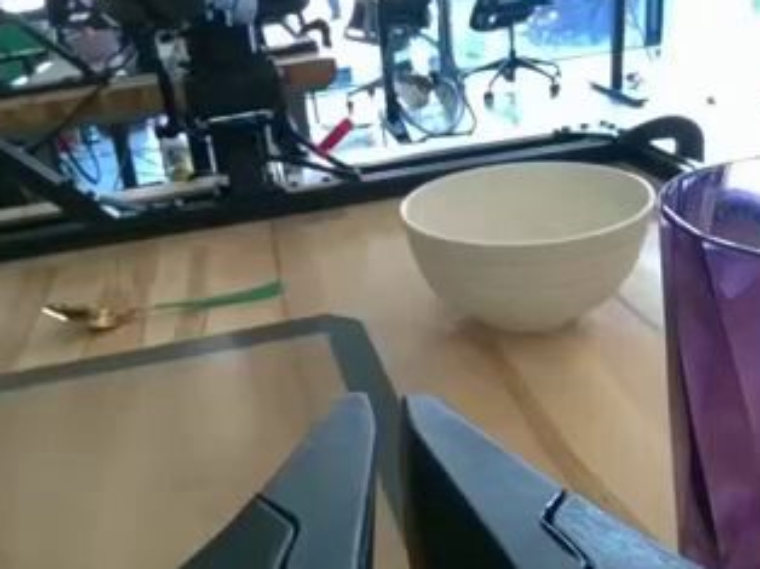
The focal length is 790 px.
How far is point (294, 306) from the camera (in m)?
0.56
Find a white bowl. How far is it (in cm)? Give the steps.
Location: (526, 279)
Opposite edges: (412, 246), (640, 246)
Size in the image = 640 − 412 = 228 px
True size ≈ 12.9 cm
Depth = focal length × true size / size in the image = 790 × 12.9 / 228 = 44.7 cm
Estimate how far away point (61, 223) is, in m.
0.75
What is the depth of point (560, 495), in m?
0.07
